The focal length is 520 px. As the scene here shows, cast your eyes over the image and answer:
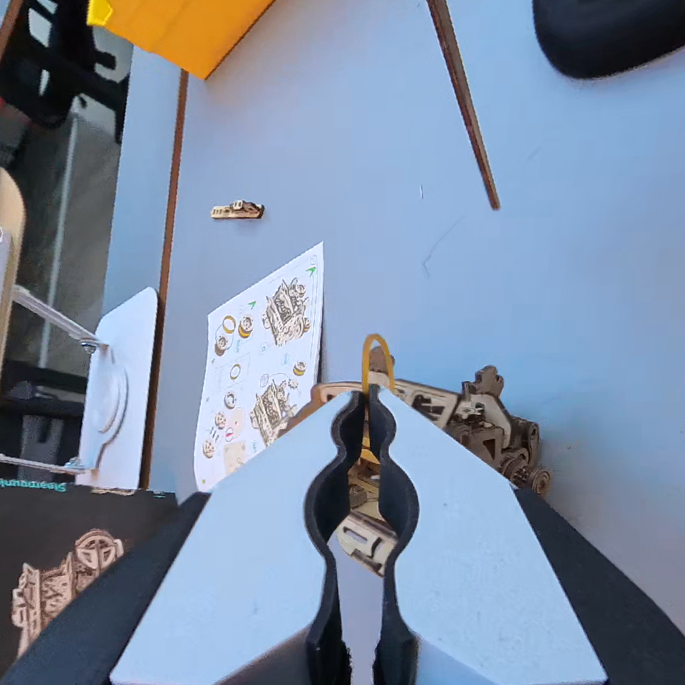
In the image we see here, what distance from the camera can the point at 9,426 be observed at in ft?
4.272

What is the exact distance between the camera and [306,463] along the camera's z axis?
101mm

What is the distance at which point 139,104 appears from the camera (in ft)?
2.376

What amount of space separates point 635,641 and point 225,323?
393 mm

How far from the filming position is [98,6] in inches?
20.56

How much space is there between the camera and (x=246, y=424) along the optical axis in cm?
36.0

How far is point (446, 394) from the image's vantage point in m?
0.172

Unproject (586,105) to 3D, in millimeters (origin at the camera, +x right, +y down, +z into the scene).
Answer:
(106, -97, 243)

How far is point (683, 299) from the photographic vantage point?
0.186 meters

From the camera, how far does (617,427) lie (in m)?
0.187

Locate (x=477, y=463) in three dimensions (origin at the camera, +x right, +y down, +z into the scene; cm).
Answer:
(2.7, 2.5, 9.9)

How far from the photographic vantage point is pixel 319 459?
0.102 meters

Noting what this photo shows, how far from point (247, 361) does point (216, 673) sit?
1.093 ft

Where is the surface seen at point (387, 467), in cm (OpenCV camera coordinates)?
(0.9, 2.7, 10.3)
